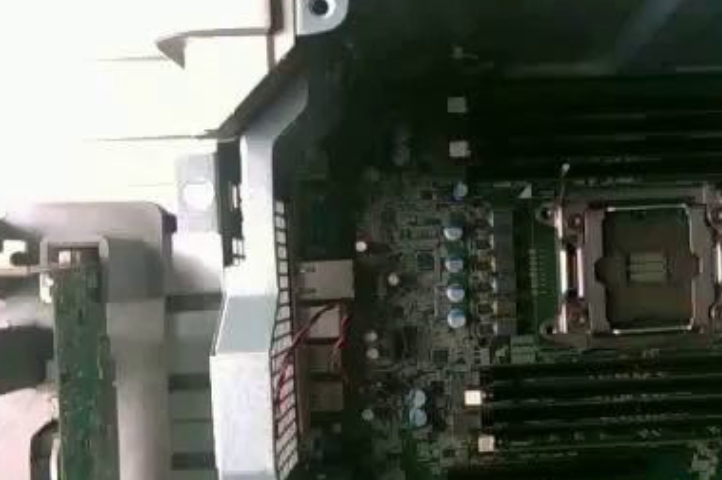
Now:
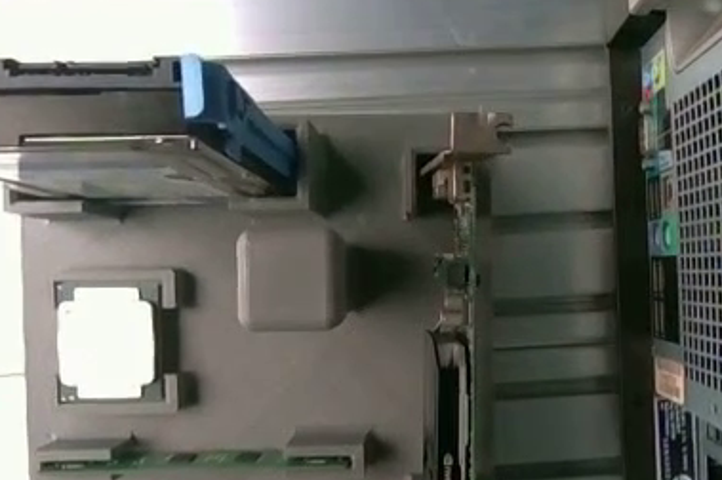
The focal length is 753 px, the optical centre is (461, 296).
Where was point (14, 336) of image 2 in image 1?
out of view
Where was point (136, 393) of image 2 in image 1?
out of view
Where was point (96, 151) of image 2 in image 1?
out of view
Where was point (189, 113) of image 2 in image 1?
out of view
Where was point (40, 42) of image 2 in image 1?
out of view
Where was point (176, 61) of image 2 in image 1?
out of view
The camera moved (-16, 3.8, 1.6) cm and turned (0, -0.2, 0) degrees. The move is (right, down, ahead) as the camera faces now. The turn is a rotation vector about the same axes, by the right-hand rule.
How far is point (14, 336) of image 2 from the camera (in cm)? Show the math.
Same point in image 1: out of view, so can't triangulate
Depth by eye ≈ 35.4 cm
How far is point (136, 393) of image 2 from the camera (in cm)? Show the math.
Same point in image 1: out of view, so can't triangulate
Depth by eye ≈ 33.3 cm
